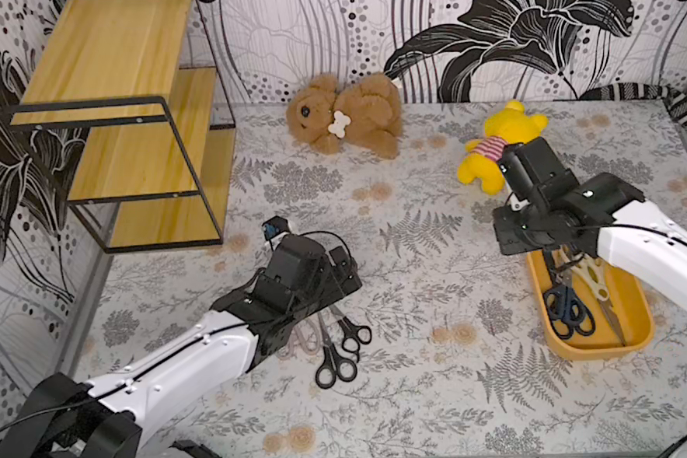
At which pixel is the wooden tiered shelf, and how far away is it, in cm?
(135, 68), 80.8 cm
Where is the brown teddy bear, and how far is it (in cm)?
(366, 117), 108.0 cm
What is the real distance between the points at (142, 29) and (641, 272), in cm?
75.7
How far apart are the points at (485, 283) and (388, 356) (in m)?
0.206
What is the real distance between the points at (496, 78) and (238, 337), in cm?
82.9
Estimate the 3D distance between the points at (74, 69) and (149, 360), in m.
0.484
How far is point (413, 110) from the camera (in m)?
1.238
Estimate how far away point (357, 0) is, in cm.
108.0
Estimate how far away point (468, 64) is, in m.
1.198
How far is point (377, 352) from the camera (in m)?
0.894
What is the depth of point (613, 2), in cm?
108.3
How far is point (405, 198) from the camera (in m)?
1.083
